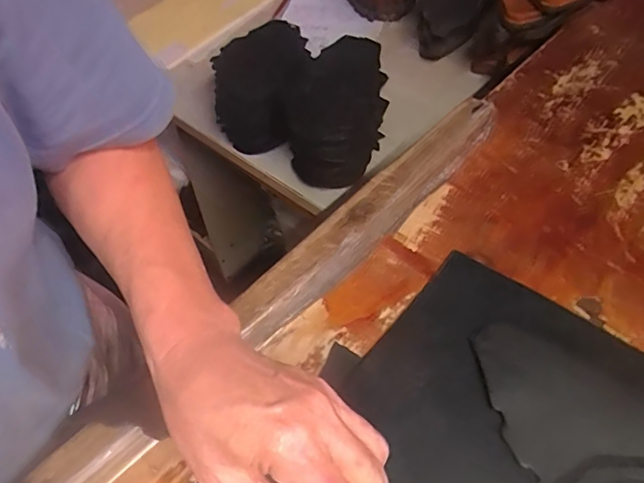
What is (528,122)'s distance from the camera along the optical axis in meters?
0.51

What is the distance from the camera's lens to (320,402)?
0.25 meters

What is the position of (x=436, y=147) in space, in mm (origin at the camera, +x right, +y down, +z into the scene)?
(106, -88, 462)

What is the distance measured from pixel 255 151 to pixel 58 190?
1.445 feet

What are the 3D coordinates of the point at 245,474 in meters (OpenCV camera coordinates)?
(-0.039, 0.118, 0.245)

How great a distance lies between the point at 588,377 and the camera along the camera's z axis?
1.102ft

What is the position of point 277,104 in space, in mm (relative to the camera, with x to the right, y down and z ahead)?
(-61, -184, 651)

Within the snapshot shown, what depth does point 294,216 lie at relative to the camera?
124.1 cm

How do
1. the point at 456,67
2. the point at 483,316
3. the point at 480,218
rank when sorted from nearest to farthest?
the point at 483,316, the point at 480,218, the point at 456,67

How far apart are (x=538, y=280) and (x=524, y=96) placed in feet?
0.76

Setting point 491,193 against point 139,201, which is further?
point 491,193

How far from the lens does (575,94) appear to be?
528 millimetres

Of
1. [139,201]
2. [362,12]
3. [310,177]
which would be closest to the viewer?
[139,201]

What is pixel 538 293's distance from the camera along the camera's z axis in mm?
389

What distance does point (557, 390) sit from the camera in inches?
13.14

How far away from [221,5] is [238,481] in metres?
1.10

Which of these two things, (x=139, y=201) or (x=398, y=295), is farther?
(x=398, y=295)

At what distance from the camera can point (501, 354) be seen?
351 mm

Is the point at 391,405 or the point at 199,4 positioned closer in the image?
the point at 391,405

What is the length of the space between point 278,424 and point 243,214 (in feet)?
3.85

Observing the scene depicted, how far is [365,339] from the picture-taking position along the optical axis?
0.38 metres

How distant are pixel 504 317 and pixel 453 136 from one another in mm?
185

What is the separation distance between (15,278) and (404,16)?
2.908 ft
